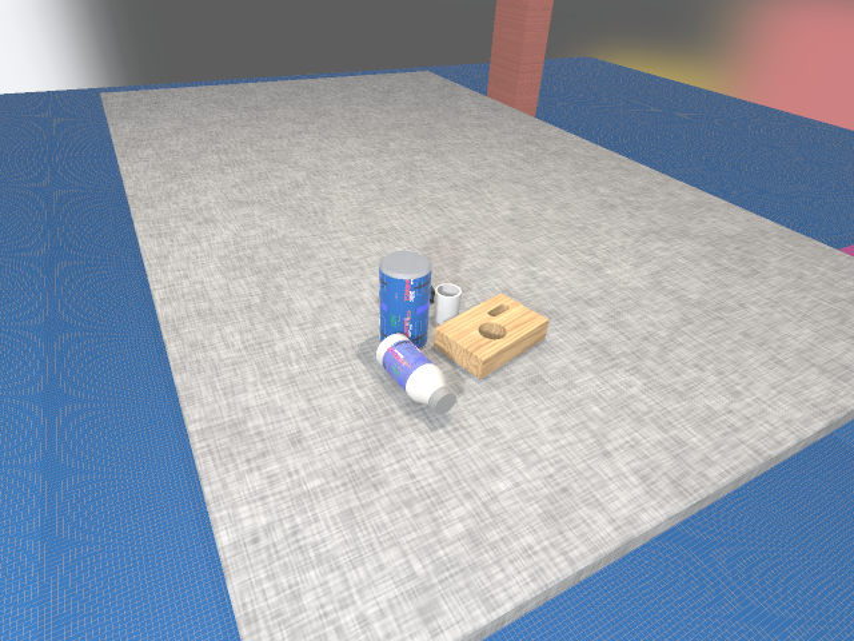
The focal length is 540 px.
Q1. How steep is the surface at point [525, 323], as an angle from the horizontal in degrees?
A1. roughly 1 deg

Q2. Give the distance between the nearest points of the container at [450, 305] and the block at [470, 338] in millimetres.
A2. roughly 18mm

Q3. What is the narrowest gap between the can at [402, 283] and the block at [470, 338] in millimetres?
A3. roughly 10mm

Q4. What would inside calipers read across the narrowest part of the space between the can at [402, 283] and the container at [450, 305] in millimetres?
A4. roughly 30mm

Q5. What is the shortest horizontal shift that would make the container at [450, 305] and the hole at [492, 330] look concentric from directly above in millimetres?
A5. roughly 91mm

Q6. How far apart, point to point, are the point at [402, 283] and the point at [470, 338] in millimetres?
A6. roughly 119mm

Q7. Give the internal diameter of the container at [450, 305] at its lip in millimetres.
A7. roughly 32mm

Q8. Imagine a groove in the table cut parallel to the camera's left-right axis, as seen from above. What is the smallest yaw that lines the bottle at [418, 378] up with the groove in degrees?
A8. roughly 55 deg

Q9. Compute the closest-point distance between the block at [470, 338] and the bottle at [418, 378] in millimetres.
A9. roughly 43mm

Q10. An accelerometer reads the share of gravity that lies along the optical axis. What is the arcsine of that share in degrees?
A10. roughly 36 deg

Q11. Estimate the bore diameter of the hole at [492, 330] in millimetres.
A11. roughly 38mm

